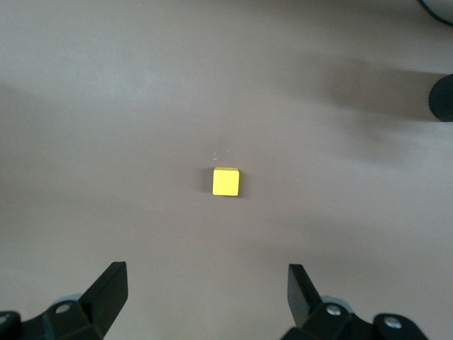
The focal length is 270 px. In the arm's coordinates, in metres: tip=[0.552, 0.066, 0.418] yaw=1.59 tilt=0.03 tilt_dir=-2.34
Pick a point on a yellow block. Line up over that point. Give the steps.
Yellow block: pixel (225, 183)
Going straight down, the gripper lands at: (224, 183)
Error right in the image ≈ 0.001 m
Error up in the image ≈ -0.001 m
Image right, in the arm's axes = (cos(yaw), sin(yaw)) = (cos(1.59), sin(1.59)) = (-0.019, 1.000)
Image up, in the arm's axes = (-sin(yaw), cos(yaw)) = (-1.000, -0.019)
Move = error right × image right + error up × image up = 0.001 × (-0.019, 1.000) + (-0.001) × (-1.000, -0.019) = (0.001, 0.001) m
New position = tip + move = (0.552, 0.066) + (0.001, 0.001) = (0.553, 0.067) m
Length of the move = √(0.001² + 0.001²) = 0.001 m
Lined up before moving (within 0.02 m)? 0.001 < 0.02, so yes
